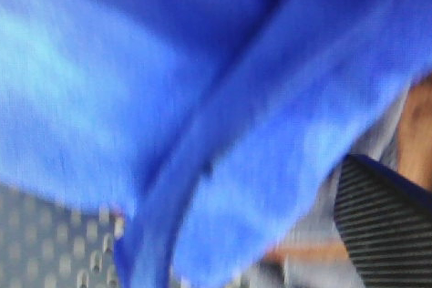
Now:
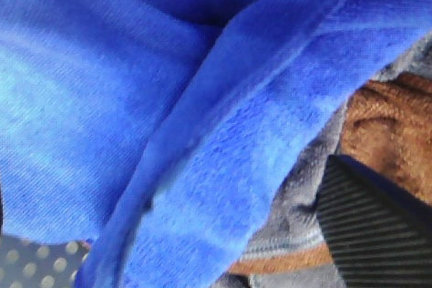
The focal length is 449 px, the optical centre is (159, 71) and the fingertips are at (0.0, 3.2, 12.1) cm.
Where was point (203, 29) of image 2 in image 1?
out of view
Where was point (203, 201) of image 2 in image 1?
[250, 181]
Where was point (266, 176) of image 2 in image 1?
[318, 157]
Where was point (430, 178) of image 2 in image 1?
out of view
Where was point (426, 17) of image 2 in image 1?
out of view
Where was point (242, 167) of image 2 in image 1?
[295, 147]
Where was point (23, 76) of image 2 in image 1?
[71, 33]
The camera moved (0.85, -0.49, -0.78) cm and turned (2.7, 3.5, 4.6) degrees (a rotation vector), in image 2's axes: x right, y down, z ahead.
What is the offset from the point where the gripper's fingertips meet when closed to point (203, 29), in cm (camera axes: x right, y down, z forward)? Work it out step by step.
Same point in image 1: out of view, so can't triangulate
Depth ≈ 15.6 cm
Right of the camera = (x − centre x) × depth ÷ focal length = (203 − 159) × 15.6 ÷ 449 = 1.5 cm
Down from the camera = (y − centre y) × depth ÷ focal length = (29 − 71) × 15.6 ÷ 449 = -1.5 cm
From the fingertips = (right, down, depth) − fingertips = (1.5, -1.5, 15.6) − (0.0, 3.2, 12.1) = (1.5, -4.7, 3.5) cm
Would the fingertips close on that exact spot? no
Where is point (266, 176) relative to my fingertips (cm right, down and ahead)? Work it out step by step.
Same point in image 1: (318, 157)
Lens distortion: small
Without the rotation = (318, 157) rotated by (-2.7, -3.5, -4.6) degrees = (296, 165)
Parallax in x = 296 − 266 = 30 px
Pixels from centre = 296 − 159 = 137 px
Depth = (focal length × move right − pixels from centre × move ahead) ÷ parallax = (449 × 0.85 − 137 × (-0.78)) ÷ 30 = (381.65 − (-106.86)) ÷ 30 = 488.51 ÷ 30 = 16.3 cm
Right of the camera = (x − centre x) × depth ÷ focal length = (266 − 159) × 16.3 ÷ 449 = 3.9 cm
Down from the camera = (y − centre y) × depth ÷ focal length = (176 − 71) × 16.3 ÷ 449 = 3.8 cm
From the fingertips = (right, down, depth) − fingertips = (3.9, 3.8, 16.3) − (0.0, 3.2, 12.1) = (3.9, 0.6, 4.2) cm
Would the fingertips close on that exact spot? no
